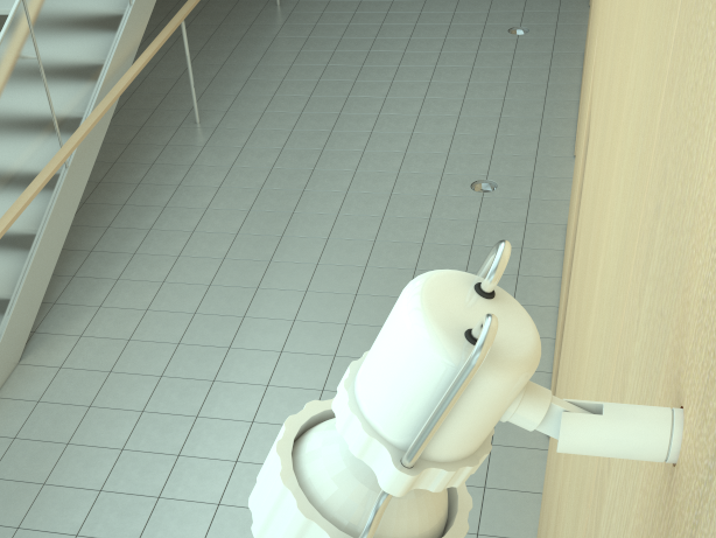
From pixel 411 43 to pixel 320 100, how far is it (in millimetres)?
1372

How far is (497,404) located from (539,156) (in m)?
7.49

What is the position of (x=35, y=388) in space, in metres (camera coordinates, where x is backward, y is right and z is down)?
(-5.71, -1.89, 0.68)

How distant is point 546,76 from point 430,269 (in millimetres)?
3075

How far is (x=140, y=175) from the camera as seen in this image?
7.92m

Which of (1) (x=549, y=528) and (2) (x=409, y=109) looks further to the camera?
(2) (x=409, y=109)

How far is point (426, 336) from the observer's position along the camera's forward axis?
0.45 meters

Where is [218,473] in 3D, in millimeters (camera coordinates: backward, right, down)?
(-5024, -718, 1038)

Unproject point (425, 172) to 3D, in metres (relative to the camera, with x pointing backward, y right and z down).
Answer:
(-7.70, 0.48, -0.67)

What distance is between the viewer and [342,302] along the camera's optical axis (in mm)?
6305

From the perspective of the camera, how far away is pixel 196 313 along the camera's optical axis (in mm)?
6288

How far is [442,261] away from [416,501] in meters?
6.16

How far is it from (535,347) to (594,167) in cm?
200

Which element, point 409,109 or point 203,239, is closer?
point 203,239

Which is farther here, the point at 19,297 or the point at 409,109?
the point at 409,109

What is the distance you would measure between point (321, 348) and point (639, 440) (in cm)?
546

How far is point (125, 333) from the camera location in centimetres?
614

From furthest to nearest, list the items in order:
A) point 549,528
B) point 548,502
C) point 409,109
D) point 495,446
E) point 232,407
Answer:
point 409,109 > point 232,407 > point 495,446 > point 548,502 > point 549,528

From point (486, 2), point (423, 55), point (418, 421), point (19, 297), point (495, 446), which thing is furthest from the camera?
point (486, 2)

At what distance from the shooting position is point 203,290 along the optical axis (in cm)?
651

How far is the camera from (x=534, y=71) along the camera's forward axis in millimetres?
9099

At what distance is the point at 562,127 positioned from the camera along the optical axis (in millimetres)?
8175

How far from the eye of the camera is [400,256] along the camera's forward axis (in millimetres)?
6732
